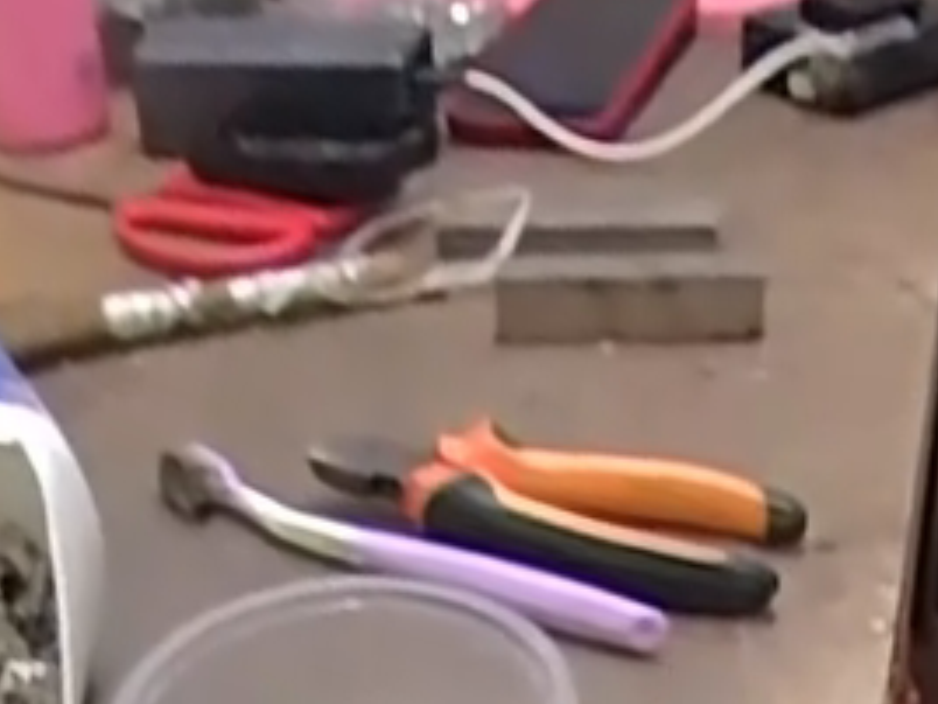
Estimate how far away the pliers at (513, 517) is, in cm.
61.1
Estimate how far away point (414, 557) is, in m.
0.601
